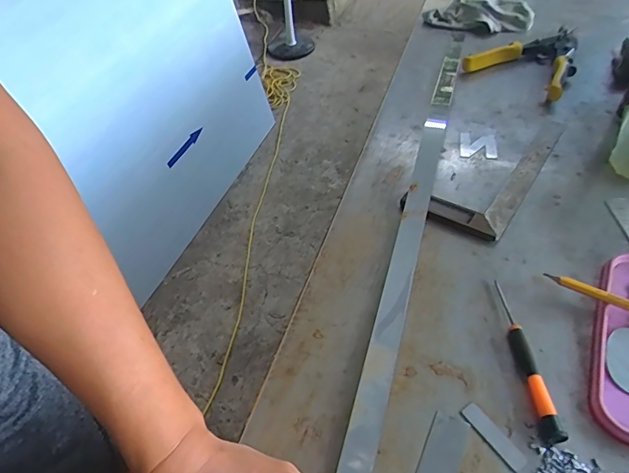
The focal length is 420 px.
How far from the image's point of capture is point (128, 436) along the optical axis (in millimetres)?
268

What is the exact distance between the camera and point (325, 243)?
471 mm

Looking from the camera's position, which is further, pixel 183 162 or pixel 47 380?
pixel 183 162

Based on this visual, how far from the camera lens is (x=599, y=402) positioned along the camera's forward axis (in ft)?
1.049

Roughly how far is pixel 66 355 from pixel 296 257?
1177mm

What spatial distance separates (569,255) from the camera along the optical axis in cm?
42.9

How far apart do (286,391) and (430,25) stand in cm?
76.9

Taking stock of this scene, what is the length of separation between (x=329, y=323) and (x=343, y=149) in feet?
4.969

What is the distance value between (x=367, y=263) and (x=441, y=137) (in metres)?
0.244

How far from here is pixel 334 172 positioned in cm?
171.5

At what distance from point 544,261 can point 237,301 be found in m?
1.042

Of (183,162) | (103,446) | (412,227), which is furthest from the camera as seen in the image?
(183,162)

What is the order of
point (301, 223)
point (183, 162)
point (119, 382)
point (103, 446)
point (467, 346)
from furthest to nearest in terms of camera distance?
point (183, 162) → point (301, 223) → point (103, 446) → point (467, 346) → point (119, 382)

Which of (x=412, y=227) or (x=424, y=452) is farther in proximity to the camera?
(x=412, y=227)

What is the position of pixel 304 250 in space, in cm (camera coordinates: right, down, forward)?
(-3.4, 4.9, 146.1)

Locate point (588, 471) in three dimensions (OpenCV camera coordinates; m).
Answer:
(0.193, 0.165, 0.298)

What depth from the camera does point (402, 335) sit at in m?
0.383

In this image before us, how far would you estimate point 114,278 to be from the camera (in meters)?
0.304

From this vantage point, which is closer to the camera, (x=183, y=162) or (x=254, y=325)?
(x=254, y=325)

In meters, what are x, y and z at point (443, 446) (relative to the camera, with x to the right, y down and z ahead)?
(0.096, 0.157, 0.318)

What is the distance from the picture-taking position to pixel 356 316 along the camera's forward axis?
15.93 inches

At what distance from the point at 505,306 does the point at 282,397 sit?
8.58 inches

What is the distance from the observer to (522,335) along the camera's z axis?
368 mm
